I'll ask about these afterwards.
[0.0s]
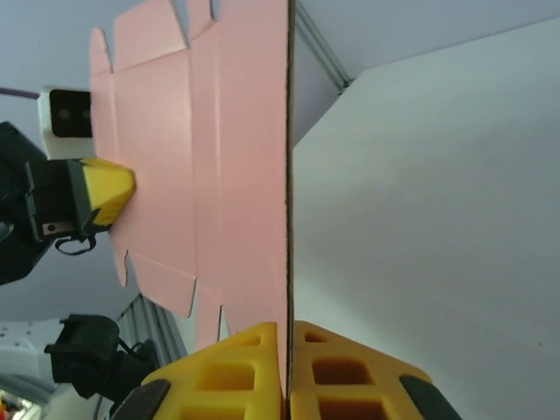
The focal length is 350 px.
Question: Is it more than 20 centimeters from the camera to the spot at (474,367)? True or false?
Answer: true

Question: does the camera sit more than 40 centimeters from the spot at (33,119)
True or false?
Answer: true

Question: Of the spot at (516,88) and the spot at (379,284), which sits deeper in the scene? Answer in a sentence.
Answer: It's the spot at (516,88).

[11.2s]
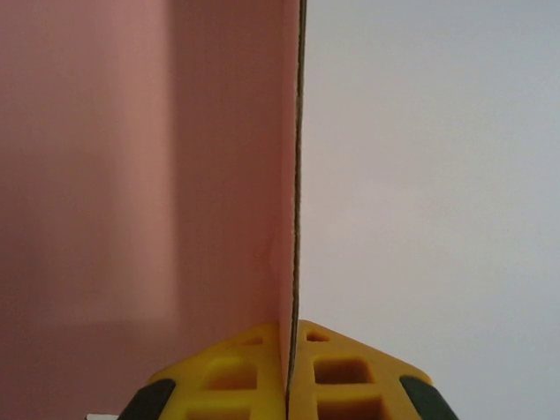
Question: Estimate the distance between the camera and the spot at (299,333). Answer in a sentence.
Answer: I'd say 8.0 centimeters.

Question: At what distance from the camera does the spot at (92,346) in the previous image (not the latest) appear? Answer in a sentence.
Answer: The spot at (92,346) in the previous image (not the latest) sits about 44.7 centimeters away.

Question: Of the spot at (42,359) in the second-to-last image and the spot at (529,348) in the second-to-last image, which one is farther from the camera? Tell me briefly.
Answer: the spot at (42,359) in the second-to-last image

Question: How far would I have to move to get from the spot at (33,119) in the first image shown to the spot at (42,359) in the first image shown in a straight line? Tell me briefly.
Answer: Around 45.4 centimeters.

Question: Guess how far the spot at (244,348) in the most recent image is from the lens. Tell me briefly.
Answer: 7.5 centimeters or so.

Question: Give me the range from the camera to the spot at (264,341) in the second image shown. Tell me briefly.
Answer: Close to 8.0 centimeters.

